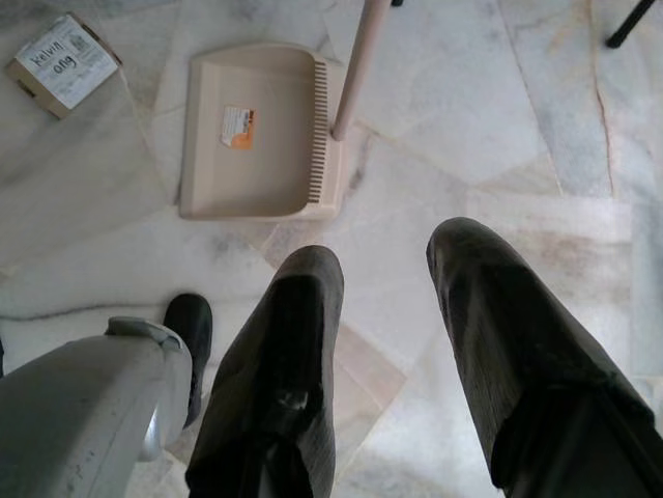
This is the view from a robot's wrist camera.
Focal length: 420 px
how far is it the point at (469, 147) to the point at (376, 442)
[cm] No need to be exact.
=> 51 cm
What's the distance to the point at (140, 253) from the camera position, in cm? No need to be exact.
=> 63 cm
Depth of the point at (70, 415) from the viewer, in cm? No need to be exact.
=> 17 cm
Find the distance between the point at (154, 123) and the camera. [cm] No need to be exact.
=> 63 cm
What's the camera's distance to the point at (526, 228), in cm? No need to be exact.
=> 73 cm
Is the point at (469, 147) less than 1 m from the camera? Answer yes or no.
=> yes
